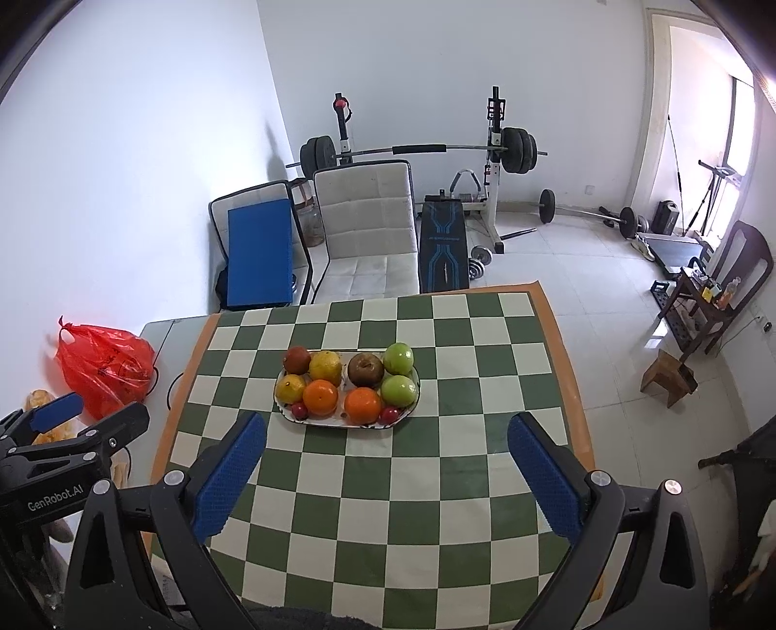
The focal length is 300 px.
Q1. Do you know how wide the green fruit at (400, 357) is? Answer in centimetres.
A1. 5.2 centimetres

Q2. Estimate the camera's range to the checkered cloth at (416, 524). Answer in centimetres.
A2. 38.8 centimetres

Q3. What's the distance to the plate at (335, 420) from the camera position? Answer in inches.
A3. 19.7 inches

